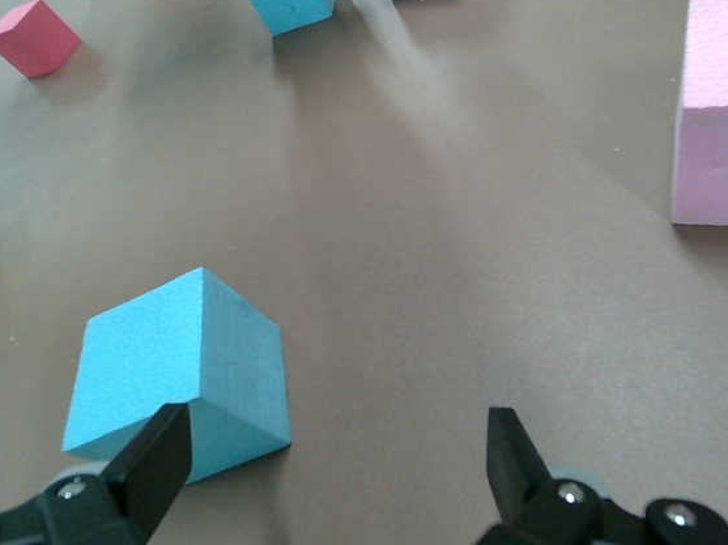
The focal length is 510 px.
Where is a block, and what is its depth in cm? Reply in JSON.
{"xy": [188, 343], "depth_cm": 18.9}
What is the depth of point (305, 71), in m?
0.392
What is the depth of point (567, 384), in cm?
18.9
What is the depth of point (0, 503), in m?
0.264
